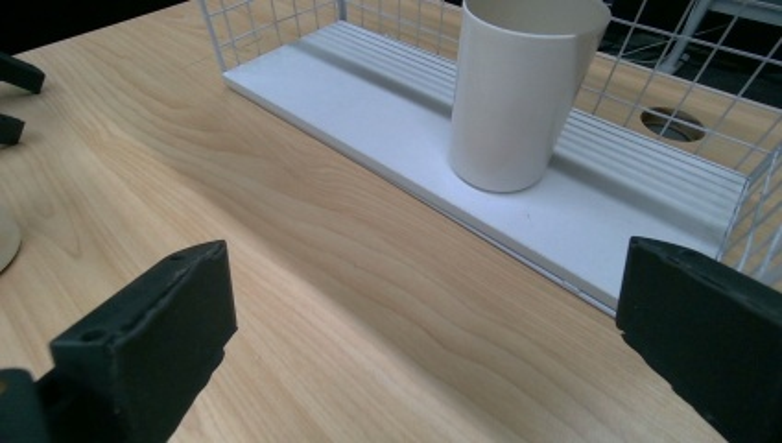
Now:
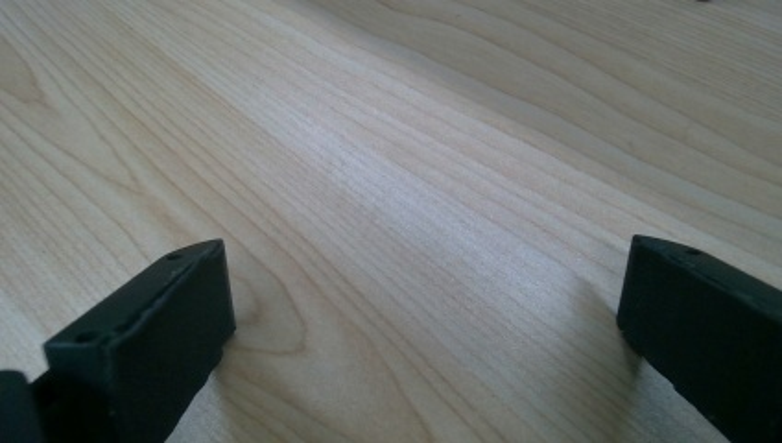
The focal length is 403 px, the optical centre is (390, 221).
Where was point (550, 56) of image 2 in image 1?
[561, 403]
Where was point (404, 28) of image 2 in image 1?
[454, 369]
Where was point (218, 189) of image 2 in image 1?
out of view
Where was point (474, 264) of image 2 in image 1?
out of view
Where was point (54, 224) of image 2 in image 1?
out of view
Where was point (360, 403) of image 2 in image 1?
out of view
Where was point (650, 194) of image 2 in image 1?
out of view
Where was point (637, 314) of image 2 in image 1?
on the gripper
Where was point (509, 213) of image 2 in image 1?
out of view
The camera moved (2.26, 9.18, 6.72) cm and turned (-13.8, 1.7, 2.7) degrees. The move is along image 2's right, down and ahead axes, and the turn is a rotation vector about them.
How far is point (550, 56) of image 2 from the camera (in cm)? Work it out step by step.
Same point in image 1: (561, 403)
Lens distortion: small
With the camera's turn undone = (561, 403) rotated by (13.8, -1.7, -2.7) degrees = (541, 287)
Parallax in y = 287 − 56 = 231 px
Pixels from centre = 287 − 221 = 66 px
Depth = (focal length × move down − pixels from centre × move ahead) / parallax = (403 × 9.18 − 66 × 6.72) / 231 = (3699.54 − 443.52) / 231 = 3256.02 / 231 = 14.1 cm
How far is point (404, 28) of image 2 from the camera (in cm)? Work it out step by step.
Same point in image 1: (454, 369)
Lens distortion: small
With the camera's turn undone = (454, 369) rotated by (13.8, -1.7, -2.7) degrees = (443, 263)
Parallax in y = 263 − 28 = 235 px
Pixels from centre = 263 − 221 = 42 px
Depth = (focal length × move down − pixels from centre × move ahead) / parallax = (403 × 9.18 − 42 × 6.72) / 235 = (3699.54 − 282.24) / 235 = 3417.3 / 235 = 14.5 cm
